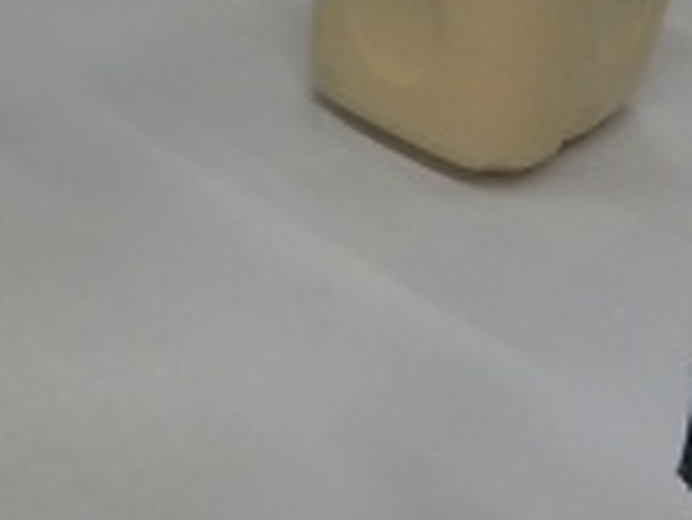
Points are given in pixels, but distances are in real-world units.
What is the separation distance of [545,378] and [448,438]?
0.100 feet

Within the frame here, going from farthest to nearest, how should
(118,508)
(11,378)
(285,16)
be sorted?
(285,16) > (11,378) > (118,508)

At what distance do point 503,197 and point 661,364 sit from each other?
0.067 m

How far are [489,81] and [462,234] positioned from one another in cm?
4.1

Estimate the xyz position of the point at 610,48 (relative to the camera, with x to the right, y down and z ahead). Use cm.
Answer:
(7.0, -5.7, 28.9)

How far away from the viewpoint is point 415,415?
228 millimetres

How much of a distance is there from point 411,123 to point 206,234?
67mm

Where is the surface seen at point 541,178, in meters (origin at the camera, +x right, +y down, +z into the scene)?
(0.053, -0.023, 0.299)

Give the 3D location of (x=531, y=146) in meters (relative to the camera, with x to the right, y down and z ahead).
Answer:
(0.048, -0.031, 0.285)

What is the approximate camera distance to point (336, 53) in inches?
11.67

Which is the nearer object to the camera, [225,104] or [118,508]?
[118,508]

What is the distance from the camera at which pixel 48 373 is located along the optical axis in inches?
8.89

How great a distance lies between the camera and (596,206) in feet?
0.959

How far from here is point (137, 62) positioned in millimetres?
333

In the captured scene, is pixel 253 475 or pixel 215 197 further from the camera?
pixel 215 197

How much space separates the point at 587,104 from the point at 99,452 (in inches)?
6.59

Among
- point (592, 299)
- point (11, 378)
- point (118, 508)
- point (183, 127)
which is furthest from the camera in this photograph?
point (183, 127)

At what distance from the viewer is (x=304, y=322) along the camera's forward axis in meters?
0.247

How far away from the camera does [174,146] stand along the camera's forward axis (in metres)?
0.299

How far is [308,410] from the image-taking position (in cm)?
22.6

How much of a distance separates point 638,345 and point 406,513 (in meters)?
0.077

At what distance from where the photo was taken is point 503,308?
257 millimetres
